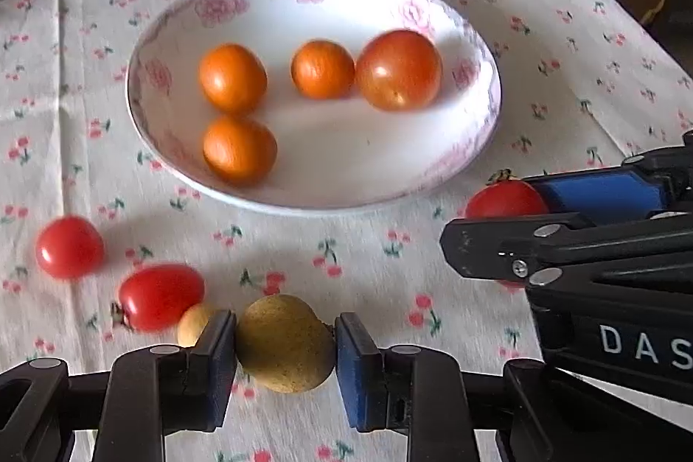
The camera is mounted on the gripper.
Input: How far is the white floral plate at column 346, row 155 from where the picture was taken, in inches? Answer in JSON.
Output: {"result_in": 10.3}
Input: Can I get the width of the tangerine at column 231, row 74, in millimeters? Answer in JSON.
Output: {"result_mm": 36}
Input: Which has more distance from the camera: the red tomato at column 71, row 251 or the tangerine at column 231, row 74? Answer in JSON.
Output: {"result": "tangerine"}
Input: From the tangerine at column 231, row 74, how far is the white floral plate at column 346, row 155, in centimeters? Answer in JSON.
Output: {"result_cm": 6.7}
